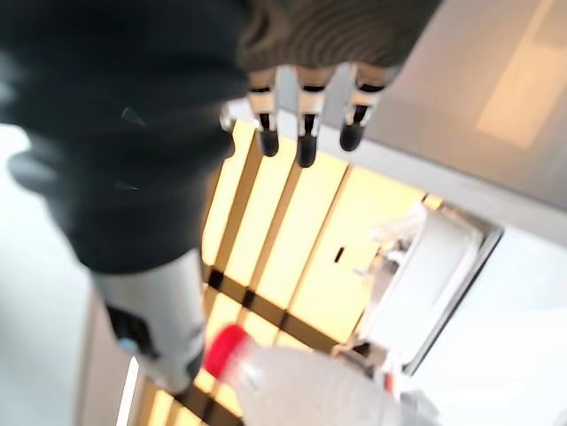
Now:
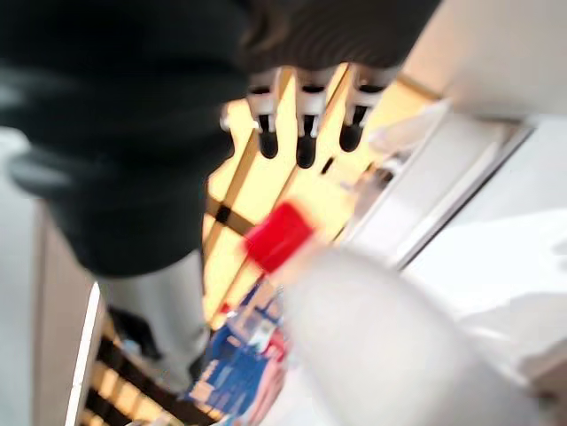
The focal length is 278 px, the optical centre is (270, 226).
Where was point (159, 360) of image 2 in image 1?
on the gripper
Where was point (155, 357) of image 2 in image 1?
on the gripper
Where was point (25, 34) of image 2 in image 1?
on the gripper
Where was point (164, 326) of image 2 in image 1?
on the gripper
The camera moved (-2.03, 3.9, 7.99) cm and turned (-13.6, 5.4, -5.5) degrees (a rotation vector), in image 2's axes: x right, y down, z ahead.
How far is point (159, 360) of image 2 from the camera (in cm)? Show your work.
Same point in image 1: it moves with the camera, so can't triangulate
Depth by eye ≈ 10.7 cm
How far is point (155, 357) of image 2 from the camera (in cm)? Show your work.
Same point in image 1: it moves with the camera, so can't triangulate
Depth by eye ≈ 10.5 cm
